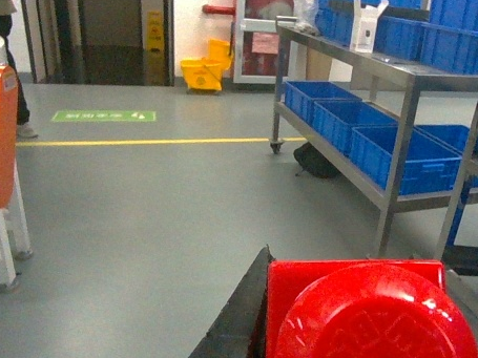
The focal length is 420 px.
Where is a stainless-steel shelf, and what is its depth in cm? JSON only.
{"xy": [409, 76], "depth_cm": 150.6}
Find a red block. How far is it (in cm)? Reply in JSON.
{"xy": [373, 341], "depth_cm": 6.3}
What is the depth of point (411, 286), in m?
0.07
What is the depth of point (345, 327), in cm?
6.3
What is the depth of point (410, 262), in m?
0.08
